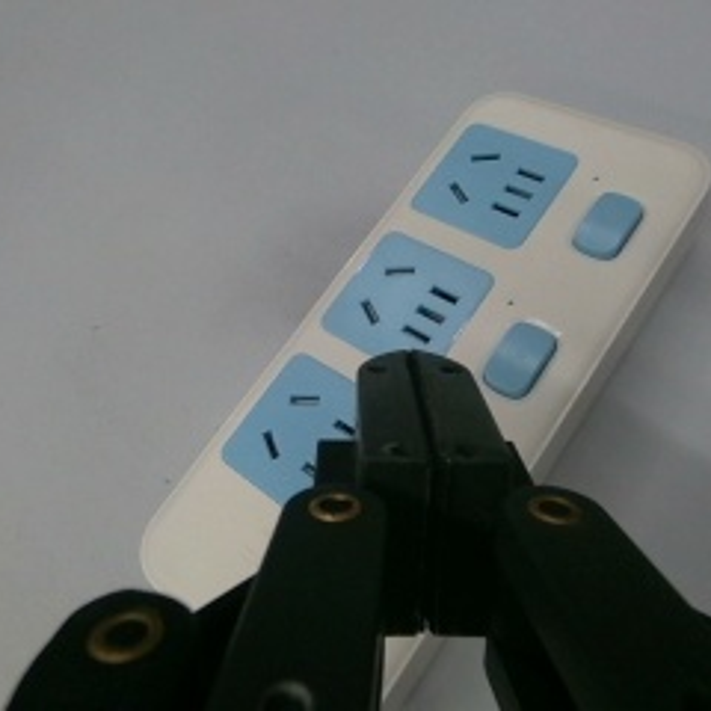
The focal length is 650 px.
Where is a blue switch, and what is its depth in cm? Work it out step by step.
Pixel: (525, 351)
Edges: (498, 392), (540, 328)
Size in pixels = sqrt((540 - 498)^2 + (392 - 328)^2) = 77 px
Physical size: about 1.8 cm
Depth = focal length * physical size / size in pixels = 650 * 1.8 / 77 = 15.2 cm
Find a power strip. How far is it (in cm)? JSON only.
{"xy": [516, 259], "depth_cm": 16.2}
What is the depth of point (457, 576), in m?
0.08
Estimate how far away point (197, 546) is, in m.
0.15
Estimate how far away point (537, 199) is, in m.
0.17
